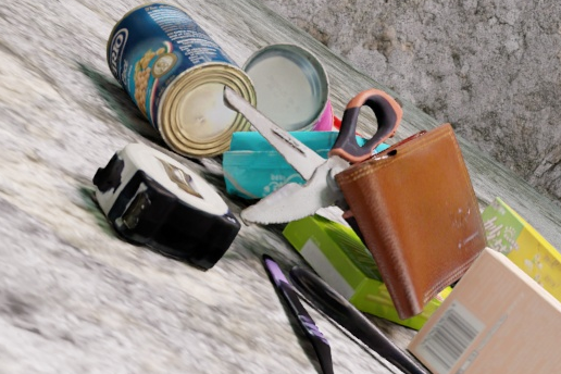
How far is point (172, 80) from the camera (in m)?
0.68
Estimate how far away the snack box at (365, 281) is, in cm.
71.4
